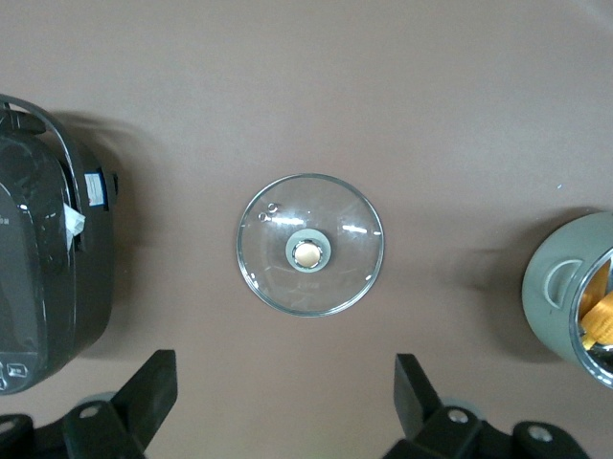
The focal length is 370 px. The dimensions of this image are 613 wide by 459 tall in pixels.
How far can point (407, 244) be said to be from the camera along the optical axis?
2.002ft

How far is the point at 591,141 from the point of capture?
57.6 centimetres

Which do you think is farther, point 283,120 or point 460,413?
point 283,120

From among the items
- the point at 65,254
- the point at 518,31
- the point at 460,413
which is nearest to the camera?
the point at 460,413

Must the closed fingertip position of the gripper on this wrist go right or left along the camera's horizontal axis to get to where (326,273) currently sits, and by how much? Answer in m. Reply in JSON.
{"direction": "right", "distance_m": 0.038}

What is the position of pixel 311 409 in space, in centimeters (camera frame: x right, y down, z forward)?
(0.4, 31.7, 66.4)

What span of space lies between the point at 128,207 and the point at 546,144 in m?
0.677

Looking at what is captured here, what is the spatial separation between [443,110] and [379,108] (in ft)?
0.327

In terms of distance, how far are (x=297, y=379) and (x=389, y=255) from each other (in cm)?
27.2

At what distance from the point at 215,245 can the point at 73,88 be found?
1.082 ft

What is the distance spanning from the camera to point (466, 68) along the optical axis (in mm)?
563

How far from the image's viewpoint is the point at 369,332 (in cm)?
63.7

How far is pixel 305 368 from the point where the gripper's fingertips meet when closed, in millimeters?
517

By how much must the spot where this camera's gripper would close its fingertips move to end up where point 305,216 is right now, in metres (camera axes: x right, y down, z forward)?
(0.003, -0.090, 0.442)

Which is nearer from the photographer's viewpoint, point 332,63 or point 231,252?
point 332,63

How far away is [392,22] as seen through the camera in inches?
21.81

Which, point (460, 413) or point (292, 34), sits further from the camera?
point (292, 34)

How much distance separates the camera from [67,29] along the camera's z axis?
1.848ft

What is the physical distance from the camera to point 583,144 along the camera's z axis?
57.8cm

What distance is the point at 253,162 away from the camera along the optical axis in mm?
593

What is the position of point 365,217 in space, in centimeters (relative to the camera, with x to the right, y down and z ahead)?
(9.1, -2.6, 60.4)

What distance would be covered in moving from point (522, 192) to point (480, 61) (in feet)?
0.706

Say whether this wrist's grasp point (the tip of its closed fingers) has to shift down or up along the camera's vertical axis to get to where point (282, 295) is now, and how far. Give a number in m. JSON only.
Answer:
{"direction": "down", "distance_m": 0.042}

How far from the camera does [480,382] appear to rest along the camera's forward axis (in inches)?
25.50

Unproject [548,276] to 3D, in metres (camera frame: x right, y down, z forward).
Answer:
(0.323, 0.058, 0.498)

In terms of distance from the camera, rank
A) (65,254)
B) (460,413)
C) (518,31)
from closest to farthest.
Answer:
(460,413) < (65,254) < (518,31)

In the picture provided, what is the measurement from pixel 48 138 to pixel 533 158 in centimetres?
69.8
